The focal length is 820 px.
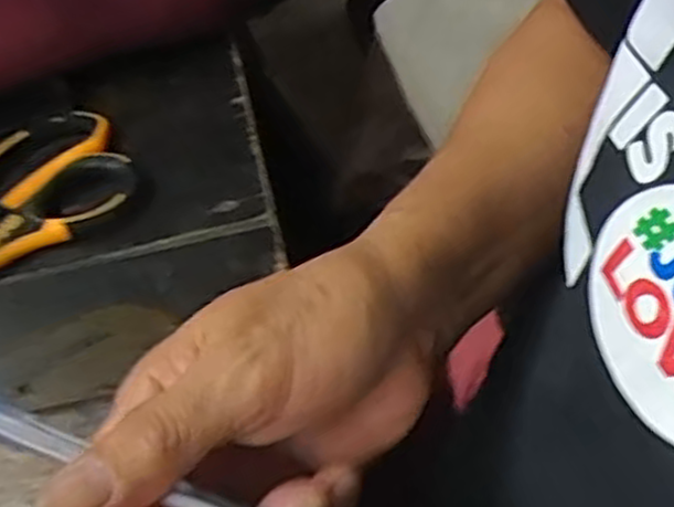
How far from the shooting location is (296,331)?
238 mm

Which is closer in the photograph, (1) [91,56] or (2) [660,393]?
(2) [660,393]

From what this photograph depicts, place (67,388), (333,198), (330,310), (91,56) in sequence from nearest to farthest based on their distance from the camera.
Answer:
1. (330,310)
2. (67,388)
3. (91,56)
4. (333,198)

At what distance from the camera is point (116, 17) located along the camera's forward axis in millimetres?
454

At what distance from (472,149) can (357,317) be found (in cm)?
10.2

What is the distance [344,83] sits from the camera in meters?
1.80

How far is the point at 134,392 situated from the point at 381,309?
0.239ft

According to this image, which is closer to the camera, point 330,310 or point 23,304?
point 330,310

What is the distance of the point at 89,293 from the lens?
1.315 ft

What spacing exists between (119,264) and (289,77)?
137.5cm

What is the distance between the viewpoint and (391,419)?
0.27m

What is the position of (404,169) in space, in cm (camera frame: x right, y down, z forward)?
(6.1, -7.5, 72.9)

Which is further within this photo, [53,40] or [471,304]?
[53,40]

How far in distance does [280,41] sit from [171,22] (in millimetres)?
1275

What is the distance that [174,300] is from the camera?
1.280 ft

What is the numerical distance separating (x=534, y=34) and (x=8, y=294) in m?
0.27

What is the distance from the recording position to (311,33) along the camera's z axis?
1752mm

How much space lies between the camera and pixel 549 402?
264 mm

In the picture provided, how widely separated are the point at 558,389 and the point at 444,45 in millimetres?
582

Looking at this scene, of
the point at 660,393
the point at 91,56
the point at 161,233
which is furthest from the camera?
the point at 91,56

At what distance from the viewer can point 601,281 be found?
22.5cm

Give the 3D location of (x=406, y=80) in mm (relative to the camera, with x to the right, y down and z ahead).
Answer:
(67, -166, 776)

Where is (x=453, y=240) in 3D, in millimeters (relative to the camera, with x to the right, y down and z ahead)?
(41, -5, 285)
